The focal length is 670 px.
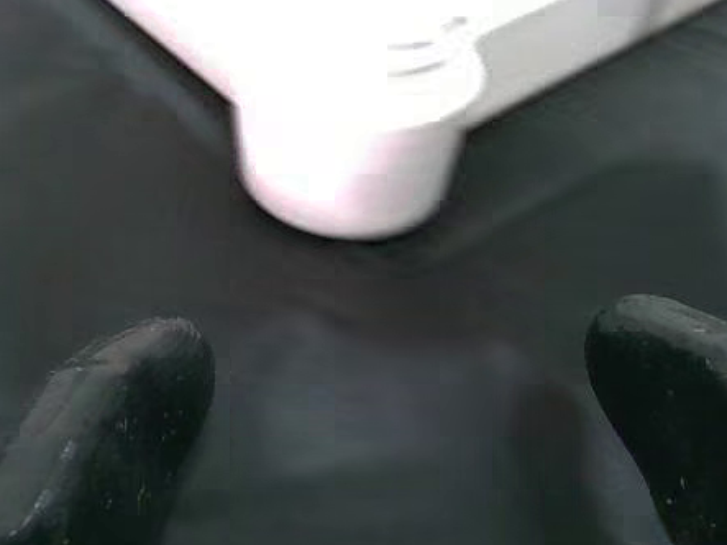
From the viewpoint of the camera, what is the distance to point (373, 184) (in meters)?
0.131

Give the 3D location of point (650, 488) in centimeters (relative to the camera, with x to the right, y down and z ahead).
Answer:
(3.8, 2.8, 8.9)

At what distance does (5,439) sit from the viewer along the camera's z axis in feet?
0.216

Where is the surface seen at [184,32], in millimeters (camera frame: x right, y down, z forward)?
(-48, -64, 174)

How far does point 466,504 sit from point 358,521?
17 mm

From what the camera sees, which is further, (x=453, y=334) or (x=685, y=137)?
(x=685, y=137)

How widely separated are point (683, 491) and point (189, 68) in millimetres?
163

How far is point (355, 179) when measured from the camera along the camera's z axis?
5.11 inches

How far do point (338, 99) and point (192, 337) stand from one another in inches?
1.95

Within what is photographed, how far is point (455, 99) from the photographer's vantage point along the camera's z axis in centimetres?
12.0

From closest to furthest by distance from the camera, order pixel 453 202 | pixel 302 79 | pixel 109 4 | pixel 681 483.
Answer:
1. pixel 681 483
2. pixel 302 79
3. pixel 453 202
4. pixel 109 4

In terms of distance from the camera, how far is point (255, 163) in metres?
0.141

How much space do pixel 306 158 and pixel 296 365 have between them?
0.040m

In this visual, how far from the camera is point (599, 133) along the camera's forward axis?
186 millimetres

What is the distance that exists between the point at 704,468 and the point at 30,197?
0.141 metres

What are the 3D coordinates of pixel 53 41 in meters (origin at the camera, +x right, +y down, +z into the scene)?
(-0.095, -0.070, 0.196)

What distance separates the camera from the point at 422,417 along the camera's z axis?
117 mm

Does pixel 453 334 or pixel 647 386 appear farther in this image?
pixel 453 334

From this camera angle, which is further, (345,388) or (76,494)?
(345,388)

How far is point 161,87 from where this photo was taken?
183 mm

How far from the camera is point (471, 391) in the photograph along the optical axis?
0.121 metres

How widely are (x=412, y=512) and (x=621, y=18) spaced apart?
0.137 m

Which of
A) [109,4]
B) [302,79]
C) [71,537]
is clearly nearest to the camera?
[71,537]
